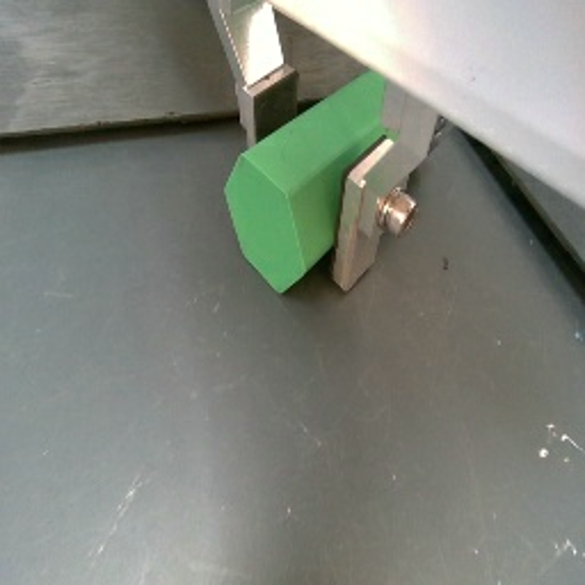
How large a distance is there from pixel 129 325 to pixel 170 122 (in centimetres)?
9.1

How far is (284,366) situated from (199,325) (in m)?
0.032

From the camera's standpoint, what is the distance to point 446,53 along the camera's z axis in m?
0.066

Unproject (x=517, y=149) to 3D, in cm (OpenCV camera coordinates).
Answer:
(4.1, -2.0, 6.3)

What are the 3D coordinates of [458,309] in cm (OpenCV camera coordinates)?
(6.7, 0.4, 13.8)

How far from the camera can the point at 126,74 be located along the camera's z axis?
169 millimetres

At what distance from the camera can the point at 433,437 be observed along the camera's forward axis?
0.370 feet

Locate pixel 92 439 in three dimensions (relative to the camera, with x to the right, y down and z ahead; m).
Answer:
(-0.058, 0.032, 0.106)

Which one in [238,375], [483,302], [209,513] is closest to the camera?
[209,513]

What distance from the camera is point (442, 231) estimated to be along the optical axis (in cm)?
16.0

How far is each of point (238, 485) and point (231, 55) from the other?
10.7 cm

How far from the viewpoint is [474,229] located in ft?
0.529

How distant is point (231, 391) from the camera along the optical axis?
0.116 meters

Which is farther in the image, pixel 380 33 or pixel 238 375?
pixel 238 375

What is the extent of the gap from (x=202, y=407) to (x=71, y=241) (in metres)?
0.080

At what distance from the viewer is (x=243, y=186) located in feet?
0.403

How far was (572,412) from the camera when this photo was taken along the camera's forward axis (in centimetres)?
12.0

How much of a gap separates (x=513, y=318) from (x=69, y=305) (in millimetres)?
167

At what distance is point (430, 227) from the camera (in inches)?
6.32

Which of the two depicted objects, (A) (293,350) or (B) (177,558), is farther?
(A) (293,350)

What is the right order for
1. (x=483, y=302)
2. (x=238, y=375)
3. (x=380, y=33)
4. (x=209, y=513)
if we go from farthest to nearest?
1. (x=483, y=302)
2. (x=238, y=375)
3. (x=209, y=513)
4. (x=380, y=33)

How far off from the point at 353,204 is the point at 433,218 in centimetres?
7.0

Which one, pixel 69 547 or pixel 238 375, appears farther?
pixel 238 375
